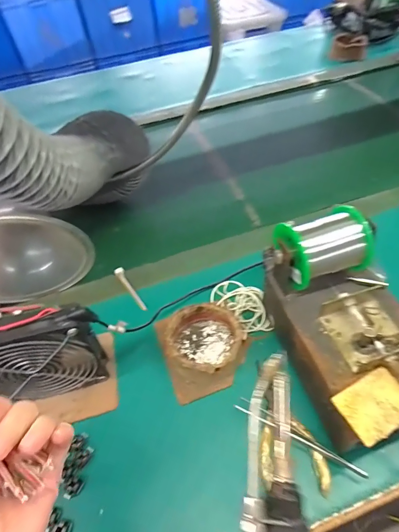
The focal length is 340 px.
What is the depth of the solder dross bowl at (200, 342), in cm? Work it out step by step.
Edges: (164, 337), (245, 337)
Real span ≈ 9.3 cm
Span in the image = 245 - 164 = 81 px
Distance from the camera = focal length × real span / span in the image = 340 × 9.3 / 81 = 39.0 cm
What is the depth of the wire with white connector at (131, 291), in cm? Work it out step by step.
Edges: (116, 268), (147, 310)
Real span ≈ 7.1 cm
Span in the image = √((147 - 116)² + (310 - 268)²) = 52 px
Distance from the camera = focal length × real span / span in the image = 340 × 7.1 / 52 = 46.4 cm
